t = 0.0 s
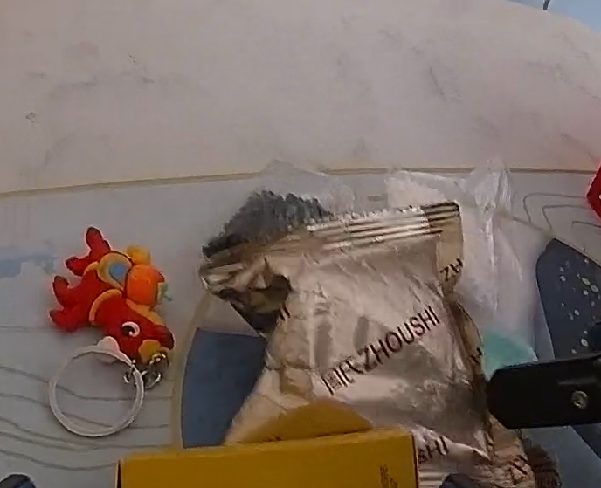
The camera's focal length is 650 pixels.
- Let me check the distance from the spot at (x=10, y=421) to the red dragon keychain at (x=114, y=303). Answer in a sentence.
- Measured in 3D, the distance from the spot at (x=10, y=421) to the red dragon keychain at (x=114, y=303) is 0.052 meters.
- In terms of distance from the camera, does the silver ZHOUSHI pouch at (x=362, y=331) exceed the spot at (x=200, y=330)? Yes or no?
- No.
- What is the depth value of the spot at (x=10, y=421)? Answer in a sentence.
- Along the camera's viewing axis, the spot at (x=10, y=421) is 0.181 meters out.
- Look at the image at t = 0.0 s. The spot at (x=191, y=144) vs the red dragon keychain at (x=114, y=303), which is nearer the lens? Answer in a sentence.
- Depth-wise, of the spot at (x=191, y=144) and the red dragon keychain at (x=114, y=303), the nearer is the red dragon keychain at (x=114, y=303).
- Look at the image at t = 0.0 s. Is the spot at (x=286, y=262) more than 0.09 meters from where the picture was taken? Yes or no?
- Yes.
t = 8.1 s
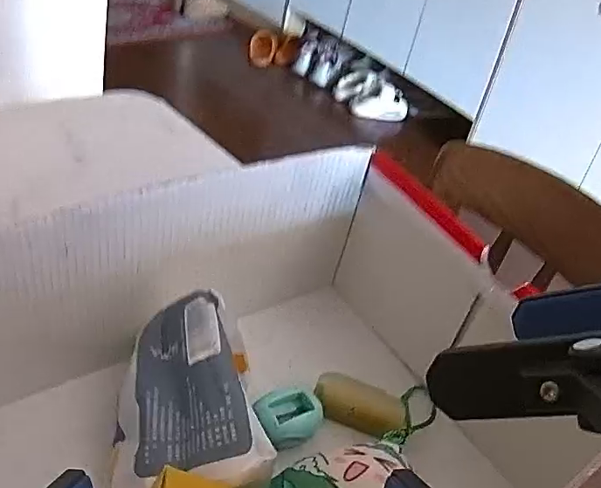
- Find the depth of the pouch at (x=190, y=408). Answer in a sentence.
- In camera coordinates, the pouch at (x=190, y=408) has a depth of 0.284 meters.
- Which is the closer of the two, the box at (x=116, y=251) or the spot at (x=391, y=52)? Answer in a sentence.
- Of the box at (x=116, y=251) and the spot at (x=391, y=52), the shallower in depth is the box at (x=116, y=251).
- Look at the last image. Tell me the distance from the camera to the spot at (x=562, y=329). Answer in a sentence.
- The depth of the spot at (x=562, y=329) is 0.194 meters.
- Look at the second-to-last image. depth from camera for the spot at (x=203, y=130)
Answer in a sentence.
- The spot at (x=203, y=130) lies at roughly 0.318 meters from the camera.
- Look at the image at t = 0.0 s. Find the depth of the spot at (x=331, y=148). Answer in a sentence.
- The camera depth at the spot at (x=331, y=148) is 0.329 meters.
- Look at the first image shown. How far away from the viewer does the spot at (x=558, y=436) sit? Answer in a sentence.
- Measured from the camera, the spot at (x=558, y=436) is 0.225 meters away.
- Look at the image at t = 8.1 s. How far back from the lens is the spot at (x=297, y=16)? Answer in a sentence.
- The camera depth at the spot at (x=297, y=16) is 2.652 meters.
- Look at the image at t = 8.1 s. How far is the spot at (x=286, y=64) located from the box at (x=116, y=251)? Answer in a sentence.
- The Euclidean distance from the spot at (x=286, y=64) to the box at (x=116, y=251) measures 2.417 meters.
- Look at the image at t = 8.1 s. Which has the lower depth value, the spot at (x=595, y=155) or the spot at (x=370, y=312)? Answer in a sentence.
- Between the spot at (x=595, y=155) and the spot at (x=370, y=312), the one that comes first in depth is the spot at (x=370, y=312).
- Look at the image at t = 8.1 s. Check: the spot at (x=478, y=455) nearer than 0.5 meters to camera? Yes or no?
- Yes.
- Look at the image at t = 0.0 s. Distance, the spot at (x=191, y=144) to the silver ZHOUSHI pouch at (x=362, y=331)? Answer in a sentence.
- A string stretched from the spot at (x=191, y=144) to the silver ZHOUSHI pouch at (x=362, y=331) would measure 0.157 meters.
